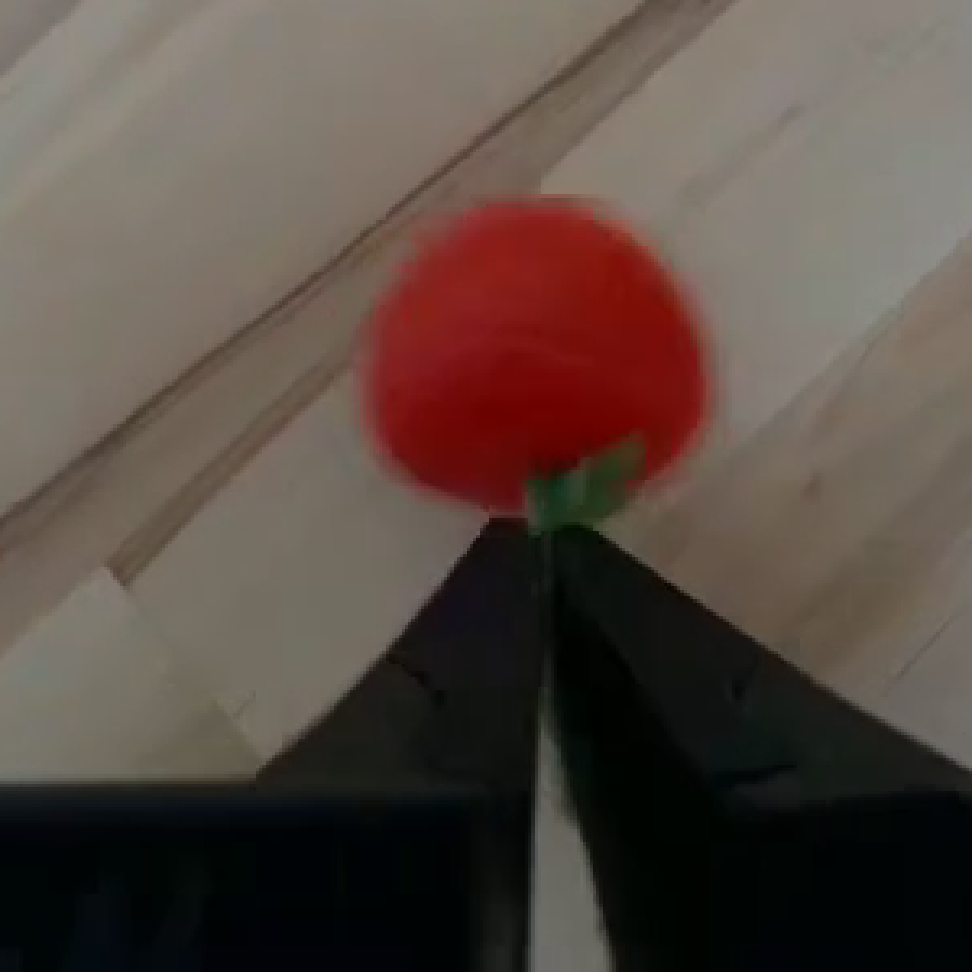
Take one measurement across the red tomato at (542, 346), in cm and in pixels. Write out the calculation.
Physical span ~ 3.9 cm
Endpoints: (364, 392), (687, 310)
Span in pixels = sqrt((687 - 364)**2 + (392 - 310)**2) = 333 px
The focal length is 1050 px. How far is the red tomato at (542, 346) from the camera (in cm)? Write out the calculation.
Depth = focal length * physical span / span in pixels = 1050 * 3.9 / 333 = 12.3 cm
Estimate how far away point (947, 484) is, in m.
0.14
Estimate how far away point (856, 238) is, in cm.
14.2
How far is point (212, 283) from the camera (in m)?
0.15
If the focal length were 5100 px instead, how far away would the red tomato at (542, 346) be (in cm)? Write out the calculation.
Depth = focal length * physical span / span in pixels = 5100 * 3.9 / 333 = 59.7 cm
